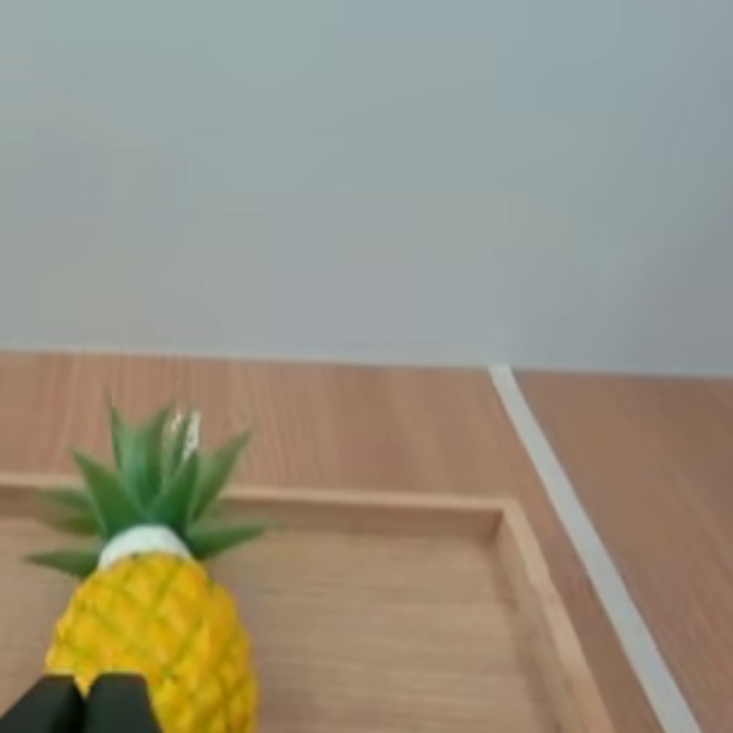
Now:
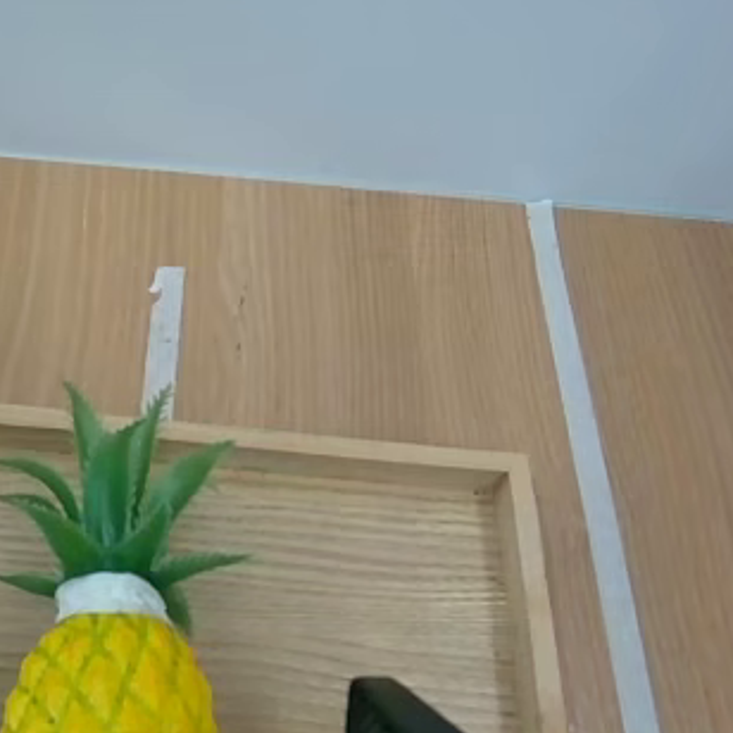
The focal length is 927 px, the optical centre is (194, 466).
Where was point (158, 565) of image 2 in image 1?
[191, 529]
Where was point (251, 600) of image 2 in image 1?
[278, 620]
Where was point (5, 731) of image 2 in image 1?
[55, 641]
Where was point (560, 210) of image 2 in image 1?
[518, 371]
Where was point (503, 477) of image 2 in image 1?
[498, 516]
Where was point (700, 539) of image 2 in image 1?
[697, 579]
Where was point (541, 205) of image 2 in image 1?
[501, 369]
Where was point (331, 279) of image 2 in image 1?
[328, 418]
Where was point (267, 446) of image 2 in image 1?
[283, 499]
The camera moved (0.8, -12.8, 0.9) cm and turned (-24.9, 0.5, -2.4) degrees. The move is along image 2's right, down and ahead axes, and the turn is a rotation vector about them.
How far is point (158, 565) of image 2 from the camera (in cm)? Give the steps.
Same point in image 1: (191, 529)
Lens distortion: small
With the camera's turn undone = (191, 529) rotated by (24.9, -0.5, 2.4) degrees = (188, 110)
Disparity in y = 110 - 565 = -455 px
Pixels from centre = 110 - 466 = -356 px
Depth = (focal length * move down - pixels from centre * move ahead) / disparity = (927 * (-12.8) - (-356) * 0.9) / (-455) = (-11865.6 - (-320.4)) / (-455) = -11545.2 / (-455) = 25.4 cm
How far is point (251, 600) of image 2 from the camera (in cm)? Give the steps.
Same point in image 1: (278, 620)
Lens distortion: small
With the camera's turn undone = (278, 620) rotated by (24.9, -0.5, 2.4) degrees = (274, 213)
Disparity in y = 213 - 600 = -387 px
Pixels from centre = 213 - 466 = -253 px
Depth = (focal length * move down - pixels from centre * move ahead) / disparity = (927 * (-12.8) - (-253) * 0.9) / (-387) = (-11865.6 - (-227.7)) / (-387) = -11637.9 / (-387) = 30.1 cm
